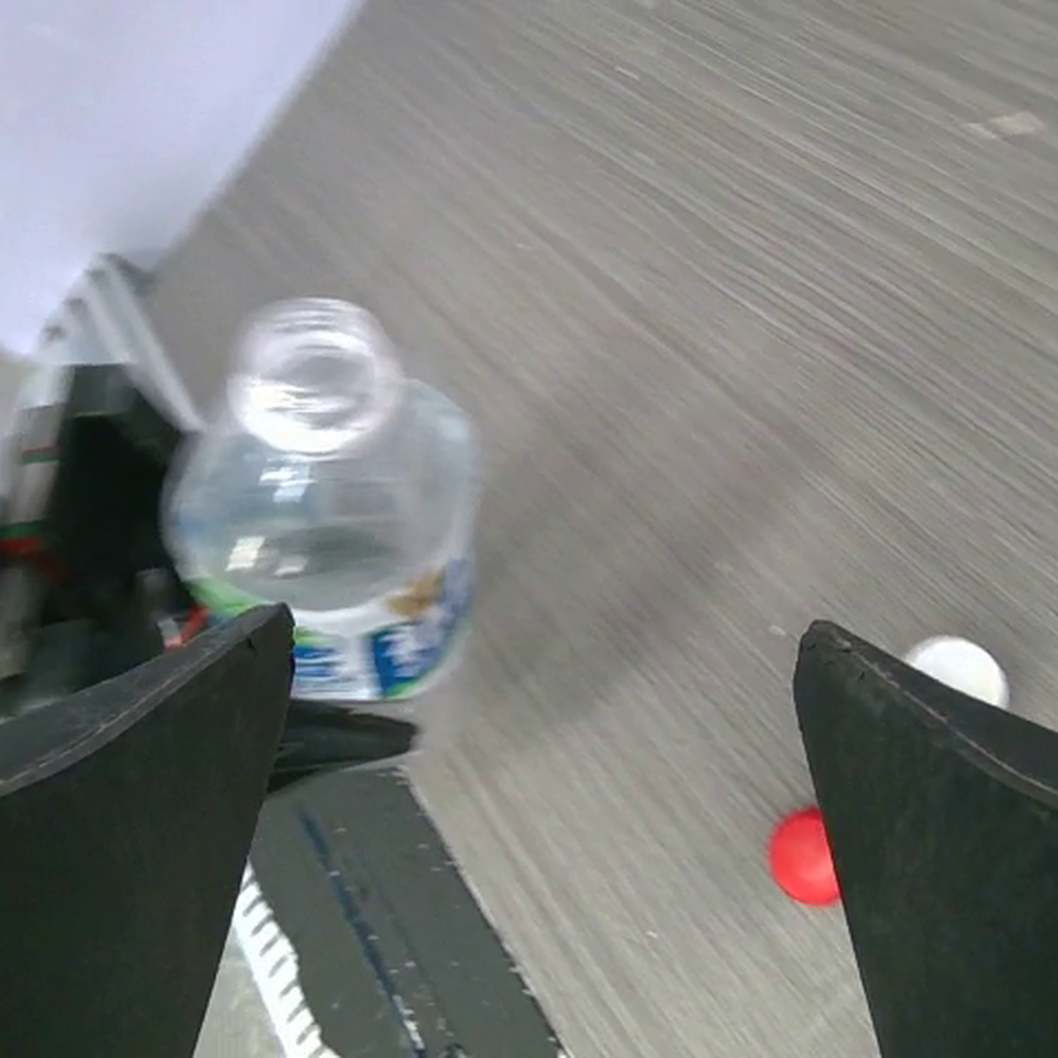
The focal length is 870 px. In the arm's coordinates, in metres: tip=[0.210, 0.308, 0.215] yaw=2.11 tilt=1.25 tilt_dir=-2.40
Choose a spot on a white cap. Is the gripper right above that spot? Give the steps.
White cap: at (951, 660)
Spot straight below the gripper: (825, 730)
Gap right in the image ≈ 0.046 m
Gap up in the image ≈ 0.020 m
Image right, in the arm's axes = (cos(yaw), sin(yaw)) = (cos(2.11), sin(2.11)) = (-0.513, 0.858)
Image up, in the arm's axes = (-sin(yaw), cos(yaw)) = (-0.858, -0.513)
Move = gap right * image right + gap up * image up = 0.046 * (-0.513, 0.858) + 0.020 * (-0.858, -0.513) = (-0.041, 0.029) m
Goal = tip + move = (0.210, 0.308) + (-0.041, 0.029) = (0.169, 0.337) m
Distance to move = sqrt((-0.041)^2 + 0.029^2) = 0.050 m
Lined up (within 0.02 m)? 0.050 >= 0.02, so no
